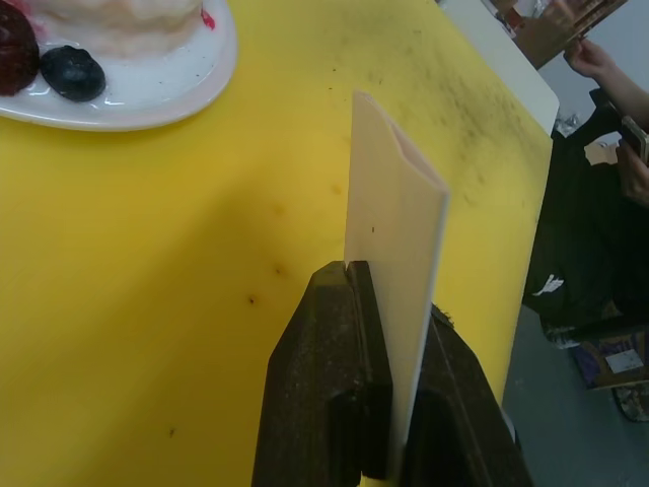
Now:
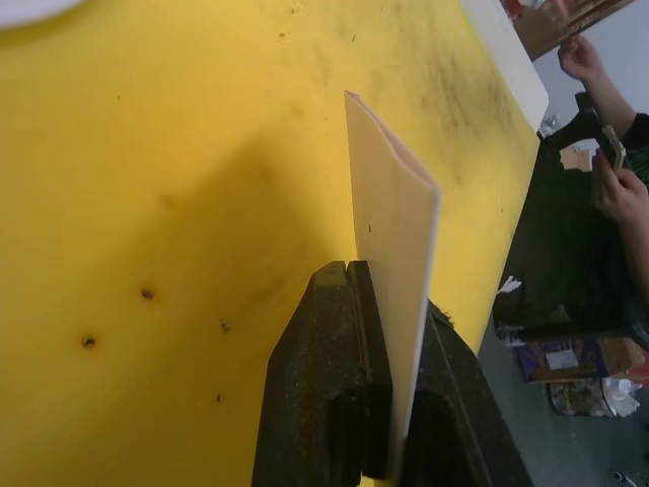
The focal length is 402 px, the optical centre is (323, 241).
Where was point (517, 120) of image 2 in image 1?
[528, 125]
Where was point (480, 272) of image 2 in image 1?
[510, 254]
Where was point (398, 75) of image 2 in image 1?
[418, 103]
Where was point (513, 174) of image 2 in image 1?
[531, 171]
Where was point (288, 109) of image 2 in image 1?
[342, 141]
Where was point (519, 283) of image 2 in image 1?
[561, 281]
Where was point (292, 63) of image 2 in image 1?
[339, 107]
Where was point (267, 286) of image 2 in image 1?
hidden
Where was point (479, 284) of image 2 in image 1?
[511, 264]
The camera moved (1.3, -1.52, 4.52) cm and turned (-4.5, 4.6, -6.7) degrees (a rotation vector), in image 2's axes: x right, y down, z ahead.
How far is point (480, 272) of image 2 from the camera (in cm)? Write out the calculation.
Same point in image 1: (510, 254)
Lens distortion: small
With the camera's turn undone = (510, 254) rotated by (4.5, -4.6, 6.7) degrees = (471, 242)
Shift in y = 242 - 272 = -30 px
Pixels from centre = 242 - 241 = 1 px
Depth = (focal length · move down - pixels from centre · move ahead) / shift = (402 · (-1.52) - 1 · 4.52) / (-30) = (-611.04 - 4.52) / (-30) = -615.56 / (-30) = 20.5 cm
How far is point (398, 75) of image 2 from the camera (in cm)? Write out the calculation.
Same point in image 1: (418, 103)
Lens distortion: small
With the camera's turn undone = (418, 103) rotated by (4.5, -4.6, 6.7) degrees = (404, 80)
Shift in x = 404 - 398 = 6 px, too small to triangulate
Estimated depth ≈ 21.3 cm
